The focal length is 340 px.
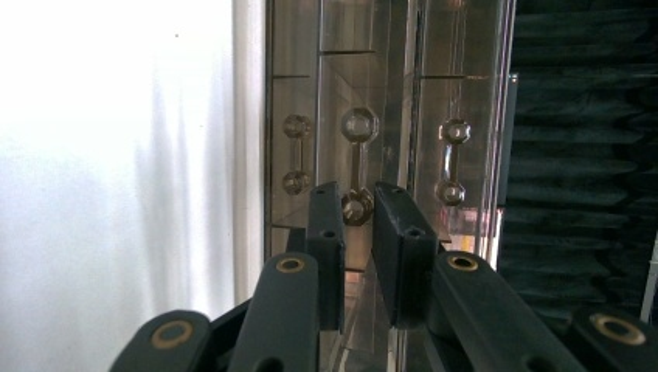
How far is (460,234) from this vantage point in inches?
5.45

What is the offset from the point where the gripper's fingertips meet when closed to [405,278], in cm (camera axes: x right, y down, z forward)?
(0.8, 1.4, -3.7)

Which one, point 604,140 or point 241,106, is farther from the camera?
point 604,140

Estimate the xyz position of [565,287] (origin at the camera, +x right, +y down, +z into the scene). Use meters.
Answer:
(1.211, 0.521, 1.708)

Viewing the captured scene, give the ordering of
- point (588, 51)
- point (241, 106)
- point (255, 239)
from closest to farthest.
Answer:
1. point (241, 106)
2. point (255, 239)
3. point (588, 51)

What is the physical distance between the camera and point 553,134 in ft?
5.322

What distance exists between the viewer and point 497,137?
0.457ft

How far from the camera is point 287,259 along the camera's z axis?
7.0cm

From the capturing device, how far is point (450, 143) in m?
0.141

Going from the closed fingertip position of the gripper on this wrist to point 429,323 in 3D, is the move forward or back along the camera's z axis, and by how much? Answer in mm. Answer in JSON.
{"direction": "back", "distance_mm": 40}

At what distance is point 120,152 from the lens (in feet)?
0.269

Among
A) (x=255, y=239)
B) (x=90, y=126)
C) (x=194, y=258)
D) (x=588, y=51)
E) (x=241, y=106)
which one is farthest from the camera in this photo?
(x=588, y=51)

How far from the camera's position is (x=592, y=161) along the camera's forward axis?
1.598 metres

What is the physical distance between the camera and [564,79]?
158.0 centimetres

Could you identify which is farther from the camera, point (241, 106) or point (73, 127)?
point (241, 106)

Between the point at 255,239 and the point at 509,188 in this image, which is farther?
the point at 509,188

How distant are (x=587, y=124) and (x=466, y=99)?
1.872 meters

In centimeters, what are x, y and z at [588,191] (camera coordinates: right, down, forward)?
(126.0, 2.8, 161.8)

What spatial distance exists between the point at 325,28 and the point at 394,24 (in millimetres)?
30

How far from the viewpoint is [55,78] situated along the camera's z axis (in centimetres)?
6.6

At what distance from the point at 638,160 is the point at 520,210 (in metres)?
0.541

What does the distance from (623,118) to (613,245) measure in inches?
23.90

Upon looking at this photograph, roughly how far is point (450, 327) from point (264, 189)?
0.116 metres

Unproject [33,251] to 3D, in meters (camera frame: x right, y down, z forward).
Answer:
(-0.056, 0.013, 0.064)

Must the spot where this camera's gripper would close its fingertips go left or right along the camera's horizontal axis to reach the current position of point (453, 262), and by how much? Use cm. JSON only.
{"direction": "right", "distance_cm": 1.7}

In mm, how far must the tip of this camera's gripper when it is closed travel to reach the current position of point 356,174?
32

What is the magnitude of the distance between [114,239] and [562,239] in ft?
6.658
